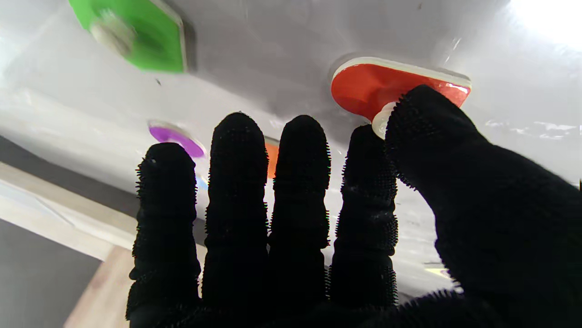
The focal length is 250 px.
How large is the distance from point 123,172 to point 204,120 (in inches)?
12.28

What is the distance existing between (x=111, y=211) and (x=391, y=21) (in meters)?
0.647

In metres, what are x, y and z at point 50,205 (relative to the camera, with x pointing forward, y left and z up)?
(0.522, 0.504, -0.082)

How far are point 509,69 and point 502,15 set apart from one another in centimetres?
1.8

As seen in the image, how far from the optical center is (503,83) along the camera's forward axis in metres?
0.072

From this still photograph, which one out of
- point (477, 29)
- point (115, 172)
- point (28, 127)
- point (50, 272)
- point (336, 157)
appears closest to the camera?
point (477, 29)

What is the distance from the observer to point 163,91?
133 mm

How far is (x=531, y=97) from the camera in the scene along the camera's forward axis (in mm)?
73

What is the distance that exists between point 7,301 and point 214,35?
0.671 metres

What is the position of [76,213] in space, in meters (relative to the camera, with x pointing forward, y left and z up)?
(0.527, 0.451, -0.101)

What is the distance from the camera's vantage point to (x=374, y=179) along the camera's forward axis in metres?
0.103

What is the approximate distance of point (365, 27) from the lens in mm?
70

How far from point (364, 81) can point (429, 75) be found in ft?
0.066

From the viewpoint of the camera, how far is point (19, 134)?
37.1 cm

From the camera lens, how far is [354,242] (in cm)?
10.5

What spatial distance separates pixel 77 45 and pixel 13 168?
64.2cm

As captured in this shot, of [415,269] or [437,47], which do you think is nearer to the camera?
[437,47]

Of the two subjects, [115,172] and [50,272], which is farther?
[50,272]

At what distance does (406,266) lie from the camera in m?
0.331

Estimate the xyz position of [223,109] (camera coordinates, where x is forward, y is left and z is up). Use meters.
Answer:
(0.131, 0.034, 0.030)

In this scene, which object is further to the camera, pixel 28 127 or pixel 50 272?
pixel 50 272

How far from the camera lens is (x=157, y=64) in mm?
108

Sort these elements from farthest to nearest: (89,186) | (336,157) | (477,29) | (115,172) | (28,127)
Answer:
(89,186) → (115,172) → (28,127) → (336,157) → (477,29)
